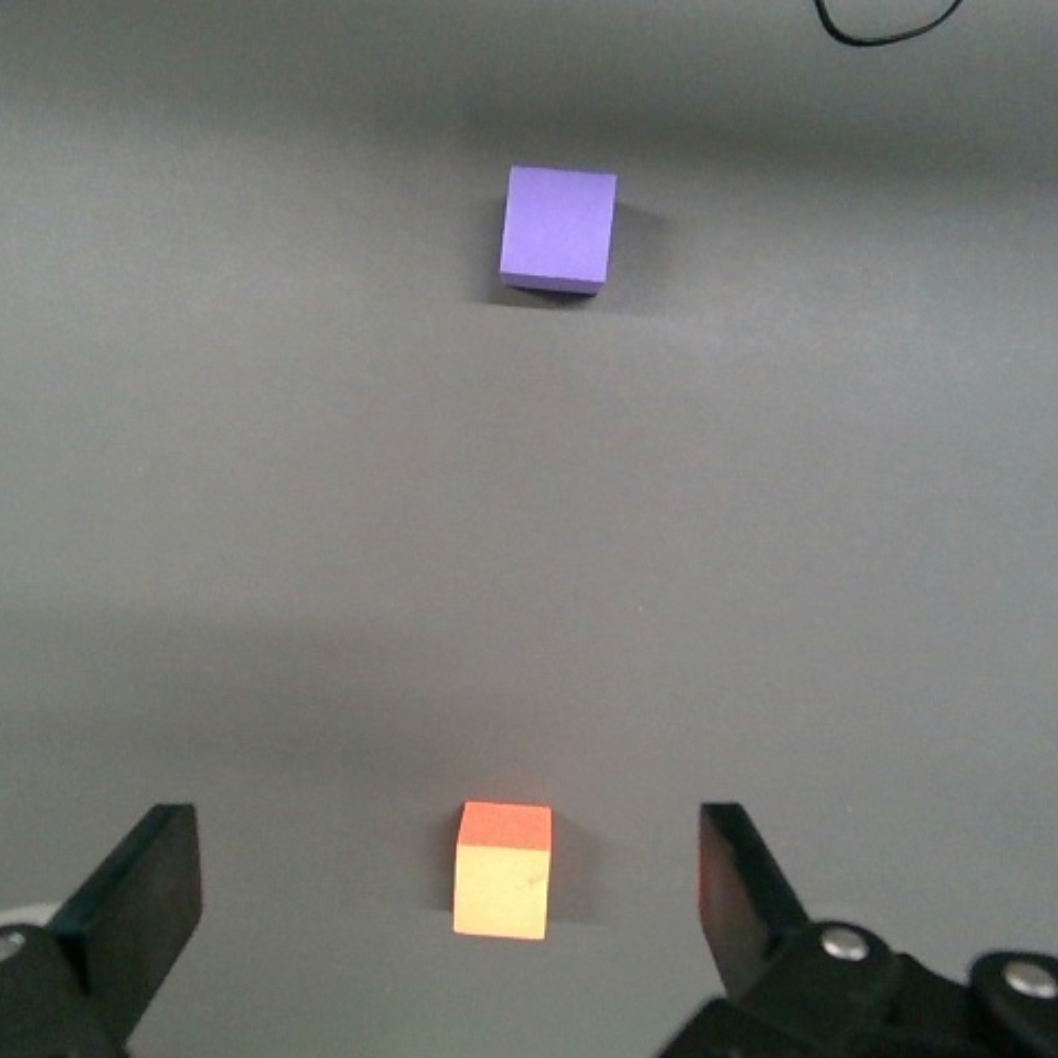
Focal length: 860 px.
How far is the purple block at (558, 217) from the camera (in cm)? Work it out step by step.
True span ≈ 6.6 cm
Edges: (551, 288), (564, 170)
Span in the image = √((564 - 551)² + (288 - 170)²) = 119 px
Depth = focal length × true span / span in the image = 860 × 6.6 / 119 = 47.7 cm
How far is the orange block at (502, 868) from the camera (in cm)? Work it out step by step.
True span ≈ 8.2 cm
Edges: (498, 935), (506, 805)
Span in the image = √((506 - 498)² + (935 - 805)²) = 130 px
Depth = focal length × true span / span in the image = 860 × 8.2 / 130 = 54.2 cm
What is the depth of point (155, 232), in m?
0.560
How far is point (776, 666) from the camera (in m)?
0.574
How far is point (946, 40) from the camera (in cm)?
51.3
